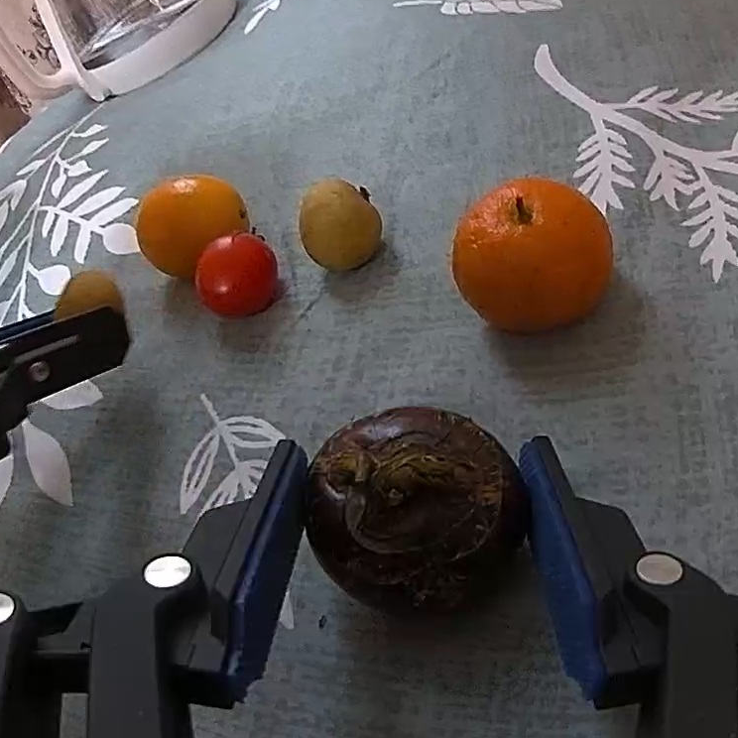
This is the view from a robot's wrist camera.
Jaw opening for the smaller orange located at 531,250? In cm, please. No need to be exact. Write numbers in words. four centimetres
How wide is the cherry tomato located at 239,273 where the fingers would close on it? In cm, please. No need to be exact. Write numbers in words. three centimetres
